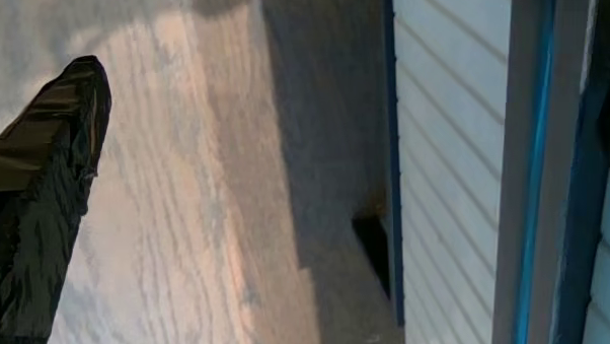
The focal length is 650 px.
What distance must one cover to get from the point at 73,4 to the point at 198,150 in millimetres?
123

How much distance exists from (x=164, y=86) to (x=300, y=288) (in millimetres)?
202

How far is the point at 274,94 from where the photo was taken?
0.43 m

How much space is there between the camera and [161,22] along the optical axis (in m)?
0.39

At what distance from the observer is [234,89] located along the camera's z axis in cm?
42.1

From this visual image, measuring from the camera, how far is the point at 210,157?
0.44 metres

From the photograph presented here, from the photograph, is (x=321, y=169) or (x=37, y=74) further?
(x=321, y=169)

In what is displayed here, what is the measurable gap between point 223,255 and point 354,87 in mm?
158

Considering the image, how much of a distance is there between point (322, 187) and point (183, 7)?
0.17 meters

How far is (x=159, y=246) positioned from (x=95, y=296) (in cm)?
6.3

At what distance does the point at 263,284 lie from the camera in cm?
51.1

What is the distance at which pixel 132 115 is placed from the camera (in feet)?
1.36

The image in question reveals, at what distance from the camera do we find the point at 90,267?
0.47 metres

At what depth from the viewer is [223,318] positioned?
0.52m

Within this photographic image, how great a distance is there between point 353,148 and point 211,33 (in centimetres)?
13.3

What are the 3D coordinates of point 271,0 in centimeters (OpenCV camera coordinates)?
(-2.1, -10.6, 39.5)

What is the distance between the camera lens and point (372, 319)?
1.828ft

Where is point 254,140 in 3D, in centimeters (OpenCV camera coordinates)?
(-3.4, -2.2, 44.4)

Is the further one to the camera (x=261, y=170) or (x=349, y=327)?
(x=349, y=327)

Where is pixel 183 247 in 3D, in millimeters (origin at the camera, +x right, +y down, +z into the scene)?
(-88, 54, 475)
